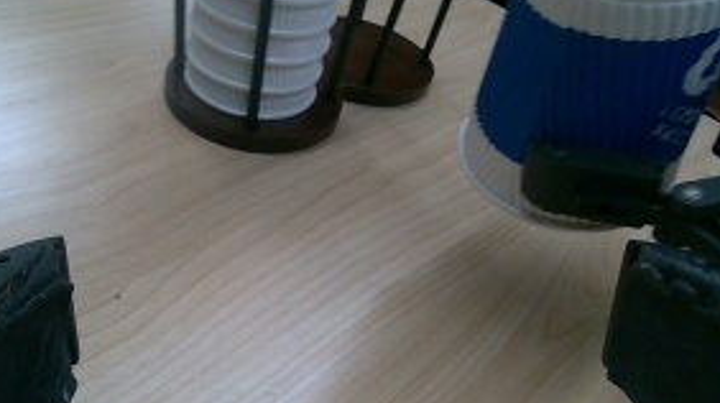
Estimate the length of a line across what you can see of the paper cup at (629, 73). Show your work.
True size ≈ 6.3 cm
Edge pixels: (501, 28), (703, 100)
Size in pixels = √((703 - 501)² + (100 - 28)²) = 214 px
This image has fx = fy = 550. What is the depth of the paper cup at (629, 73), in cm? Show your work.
Depth = focal length × true size / size in pixels = 550 × 6.3 / 214 = 16.2 cm
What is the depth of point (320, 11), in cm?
27.1
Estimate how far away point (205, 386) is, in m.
0.20
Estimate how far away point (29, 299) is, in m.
0.07
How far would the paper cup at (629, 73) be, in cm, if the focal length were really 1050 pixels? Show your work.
Depth = focal length × true size / size in pixels = 1050 × 6.3 / 214 = 30.9 cm
